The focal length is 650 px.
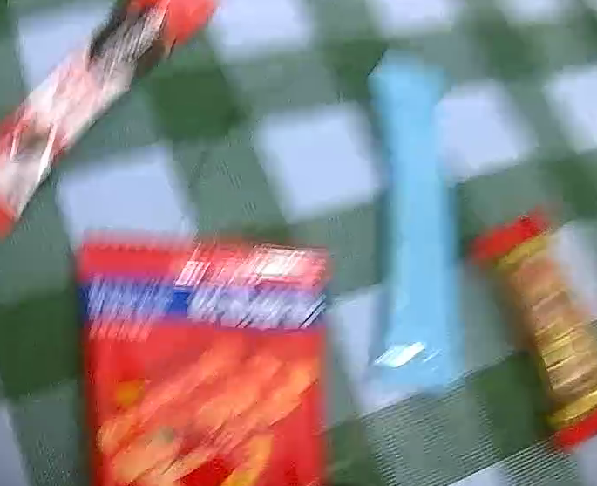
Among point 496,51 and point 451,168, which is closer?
point 451,168

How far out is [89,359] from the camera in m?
0.151

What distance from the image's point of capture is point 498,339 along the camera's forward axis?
18.0 centimetres

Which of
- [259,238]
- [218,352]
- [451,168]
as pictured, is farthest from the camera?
[451,168]

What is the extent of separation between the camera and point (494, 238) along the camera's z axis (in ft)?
0.629

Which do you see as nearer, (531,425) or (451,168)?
(531,425)

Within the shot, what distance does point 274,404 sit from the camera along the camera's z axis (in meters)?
0.154

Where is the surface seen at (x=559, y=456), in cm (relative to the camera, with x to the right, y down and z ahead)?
(7.8, 5.7, 17.0)

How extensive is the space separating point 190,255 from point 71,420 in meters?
0.051

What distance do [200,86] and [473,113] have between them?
9.0cm

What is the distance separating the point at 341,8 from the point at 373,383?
0.127m

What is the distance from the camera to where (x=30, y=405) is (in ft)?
0.481

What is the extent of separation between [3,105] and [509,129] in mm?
162

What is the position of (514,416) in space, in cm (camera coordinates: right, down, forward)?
(6.3, 4.6, 17.2)

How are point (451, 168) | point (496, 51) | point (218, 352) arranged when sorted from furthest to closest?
point (496, 51) → point (451, 168) → point (218, 352)

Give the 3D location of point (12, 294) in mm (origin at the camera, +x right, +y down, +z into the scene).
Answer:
(-74, 12, 156)

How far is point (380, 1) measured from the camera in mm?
220

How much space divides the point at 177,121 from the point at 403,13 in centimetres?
9.4

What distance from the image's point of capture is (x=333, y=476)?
0.155 meters

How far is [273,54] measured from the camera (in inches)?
7.92

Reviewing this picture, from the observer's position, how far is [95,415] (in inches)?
5.72

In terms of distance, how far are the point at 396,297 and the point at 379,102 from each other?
0.210 ft

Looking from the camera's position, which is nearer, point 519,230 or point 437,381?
point 437,381
